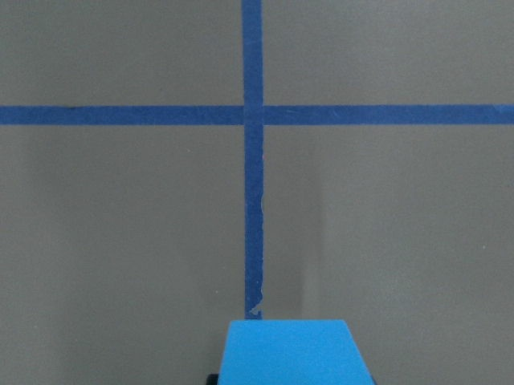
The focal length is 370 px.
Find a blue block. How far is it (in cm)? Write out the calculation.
Pixel: (267, 352)
Endpoints: (225, 352), (358, 352)
Span in the image = 358 - 225 = 133 px
Physical span ≈ 5.0 cm
Distance = focal length × physical span / span in the image = 370 × 5.0 / 133 = 13.9 cm
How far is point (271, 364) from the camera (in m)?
0.130
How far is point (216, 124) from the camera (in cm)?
19.1
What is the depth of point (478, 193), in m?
0.191
